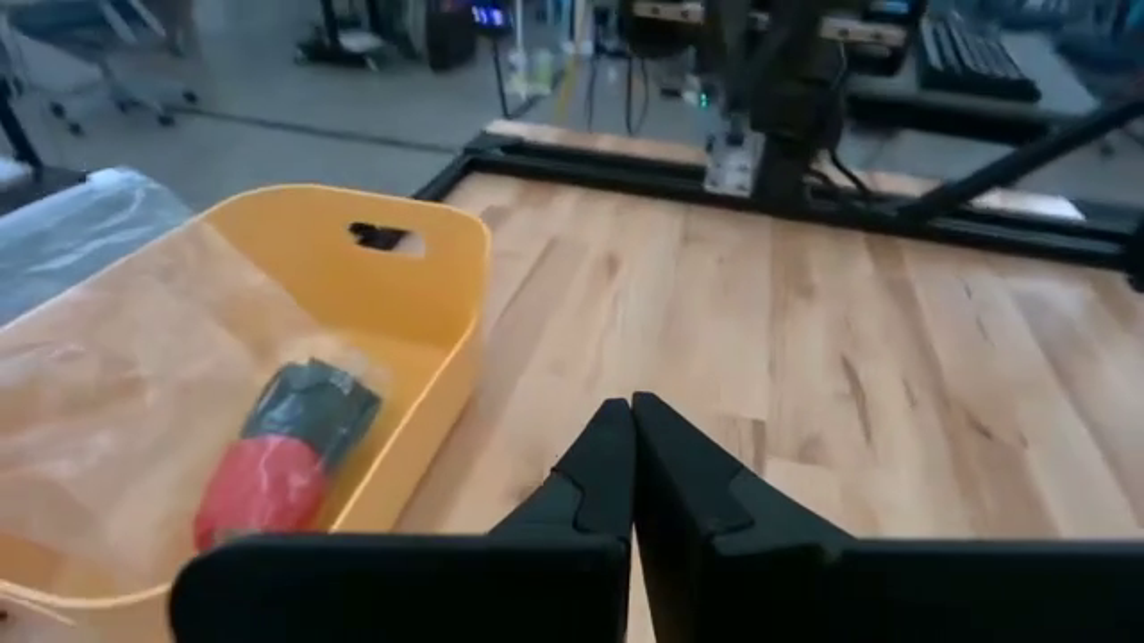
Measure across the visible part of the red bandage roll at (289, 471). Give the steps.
True size ≈ 5.5 cm
Endpoints: (237, 439), (325, 493)
Size in the image = √((325 - 237)² + (493 - 439)²) = 103 px
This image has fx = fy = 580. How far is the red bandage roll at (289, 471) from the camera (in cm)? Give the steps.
Distance from the camera = focal length × true size / size in the image = 580 × 5.5 / 103 = 31.0 cm
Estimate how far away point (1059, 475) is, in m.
0.39
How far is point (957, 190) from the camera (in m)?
0.60
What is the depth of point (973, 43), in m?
1.04
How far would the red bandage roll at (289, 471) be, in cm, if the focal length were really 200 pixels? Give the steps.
Distance from the camera = focal length × true size / size in the image = 200 × 5.5 / 103 = 10.7 cm
